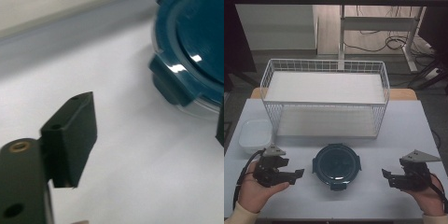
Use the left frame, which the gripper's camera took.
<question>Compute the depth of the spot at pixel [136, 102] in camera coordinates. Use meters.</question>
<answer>0.219m from the camera.</answer>
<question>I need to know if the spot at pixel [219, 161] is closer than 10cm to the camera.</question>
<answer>No.</answer>
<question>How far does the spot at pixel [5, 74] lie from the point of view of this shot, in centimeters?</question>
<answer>Roughly 22.3cm.</answer>
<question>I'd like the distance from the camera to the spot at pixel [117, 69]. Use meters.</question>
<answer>Depth: 0.233m.</answer>
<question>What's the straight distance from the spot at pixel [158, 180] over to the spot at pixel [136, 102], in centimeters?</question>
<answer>That's roughly 8.4cm.</answer>
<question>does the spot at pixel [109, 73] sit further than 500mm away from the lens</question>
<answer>No.</answer>
